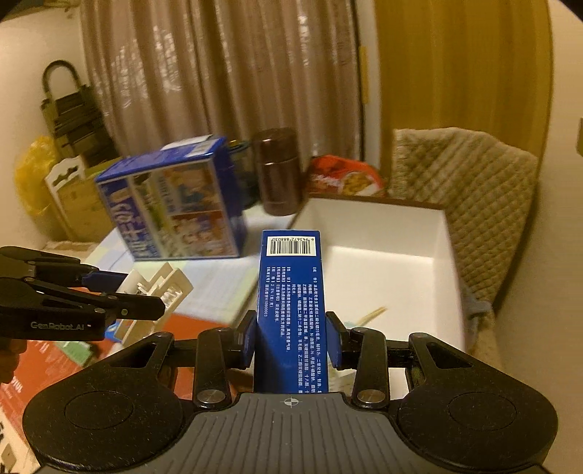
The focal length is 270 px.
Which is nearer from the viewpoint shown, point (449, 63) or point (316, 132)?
point (449, 63)

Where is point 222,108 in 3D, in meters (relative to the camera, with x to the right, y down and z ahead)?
(-0.385, -0.809, 1.360)

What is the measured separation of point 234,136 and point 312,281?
61.31 inches

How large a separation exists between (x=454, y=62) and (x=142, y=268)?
34.14 inches

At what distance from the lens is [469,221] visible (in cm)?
59.8

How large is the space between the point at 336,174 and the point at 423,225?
23.5 centimetres

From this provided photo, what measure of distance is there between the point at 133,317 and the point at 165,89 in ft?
5.69

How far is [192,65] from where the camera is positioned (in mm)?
1220

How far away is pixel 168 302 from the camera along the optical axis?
19.2 cm

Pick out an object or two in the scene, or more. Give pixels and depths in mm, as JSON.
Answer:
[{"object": "slim blue cardboard carton", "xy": [292, 310], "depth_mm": 134}]

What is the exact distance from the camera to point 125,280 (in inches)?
7.76

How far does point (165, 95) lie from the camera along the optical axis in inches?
54.50

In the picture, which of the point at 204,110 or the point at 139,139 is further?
the point at 139,139

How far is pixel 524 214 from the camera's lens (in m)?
0.53

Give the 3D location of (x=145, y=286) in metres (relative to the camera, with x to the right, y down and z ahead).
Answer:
(-0.113, 0.027, 0.191)

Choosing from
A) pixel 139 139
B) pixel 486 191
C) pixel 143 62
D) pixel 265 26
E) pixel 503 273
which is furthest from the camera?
pixel 139 139

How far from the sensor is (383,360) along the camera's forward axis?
7.3 cm

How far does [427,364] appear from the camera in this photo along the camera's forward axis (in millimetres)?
67
